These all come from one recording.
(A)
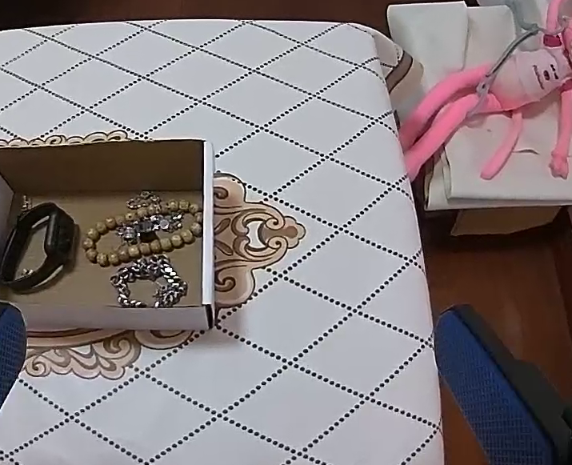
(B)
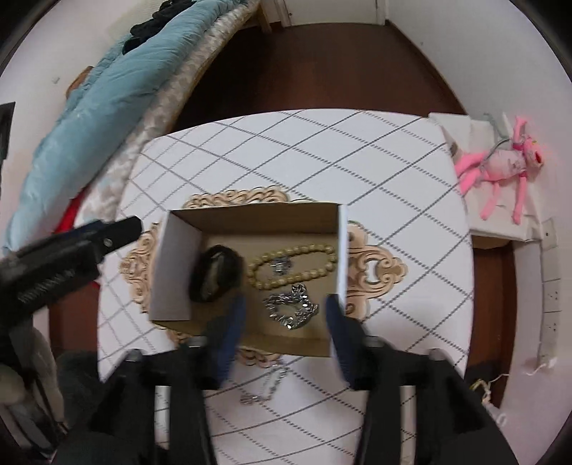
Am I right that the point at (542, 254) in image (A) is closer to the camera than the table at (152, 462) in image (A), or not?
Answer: no
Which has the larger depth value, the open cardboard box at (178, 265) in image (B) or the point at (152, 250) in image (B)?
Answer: point at (152, 250) in image (B)
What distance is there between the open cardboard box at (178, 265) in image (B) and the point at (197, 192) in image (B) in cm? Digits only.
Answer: 12.0
